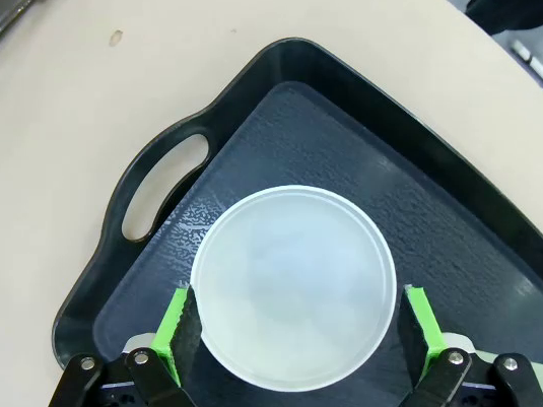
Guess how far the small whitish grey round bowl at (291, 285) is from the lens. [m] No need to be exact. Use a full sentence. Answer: Measured from the camera, the small whitish grey round bowl at (291, 285) is 0.21 metres away.
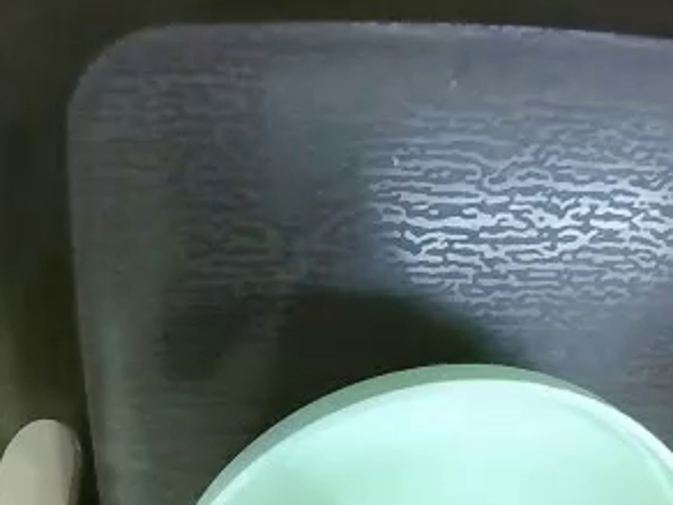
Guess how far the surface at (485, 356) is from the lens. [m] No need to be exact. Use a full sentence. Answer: Measured from the camera, the surface at (485, 356) is 0.19 metres away.
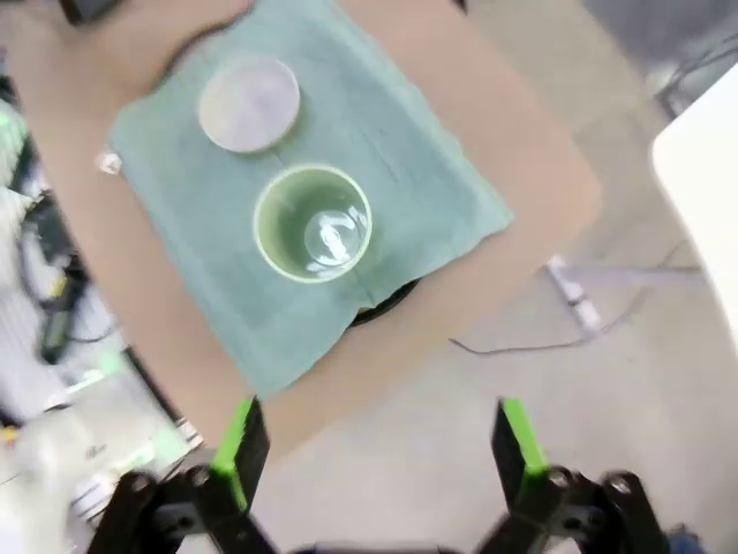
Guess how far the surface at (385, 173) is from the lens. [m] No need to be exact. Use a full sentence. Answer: Measured from the camera, the surface at (385, 173) is 0.46 metres away.
